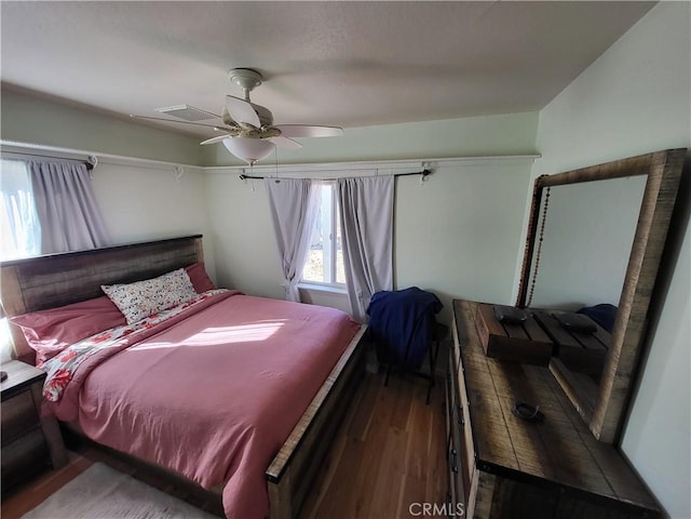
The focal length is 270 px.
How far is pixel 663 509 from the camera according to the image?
703mm

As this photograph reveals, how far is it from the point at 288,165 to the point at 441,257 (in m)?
1.81

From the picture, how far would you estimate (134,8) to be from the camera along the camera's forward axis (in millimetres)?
947

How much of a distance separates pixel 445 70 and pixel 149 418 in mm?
2400

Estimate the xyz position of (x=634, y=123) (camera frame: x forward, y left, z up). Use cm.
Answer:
(98, -106, 50)

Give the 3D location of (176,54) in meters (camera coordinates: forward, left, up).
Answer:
(1.27, 0.80, 0.97)

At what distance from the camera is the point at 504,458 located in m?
0.83

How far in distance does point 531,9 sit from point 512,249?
67.8 inches

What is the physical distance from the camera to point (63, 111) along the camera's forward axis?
6.64 ft

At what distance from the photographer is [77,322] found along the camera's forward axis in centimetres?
193

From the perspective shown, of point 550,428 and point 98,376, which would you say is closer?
point 550,428

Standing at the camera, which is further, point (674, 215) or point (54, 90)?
point (54, 90)

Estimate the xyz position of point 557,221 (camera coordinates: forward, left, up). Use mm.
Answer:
(1489, -1187, 215)

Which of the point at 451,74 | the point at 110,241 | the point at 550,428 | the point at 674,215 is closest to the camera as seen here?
the point at 674,215

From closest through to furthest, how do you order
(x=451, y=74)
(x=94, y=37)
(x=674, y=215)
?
(x=674, y=215) < (x=94, y=37) < (x=451, y=74)

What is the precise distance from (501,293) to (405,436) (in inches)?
56.6

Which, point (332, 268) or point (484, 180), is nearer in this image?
point (484, 180)

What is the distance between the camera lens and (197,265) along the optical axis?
9.84 ft

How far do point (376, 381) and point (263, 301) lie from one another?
135 centimetres

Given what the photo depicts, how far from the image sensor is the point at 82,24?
1.04 metres

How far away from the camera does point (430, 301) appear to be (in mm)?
2262

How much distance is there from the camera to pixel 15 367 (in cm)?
166

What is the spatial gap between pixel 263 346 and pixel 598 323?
5.92 ft
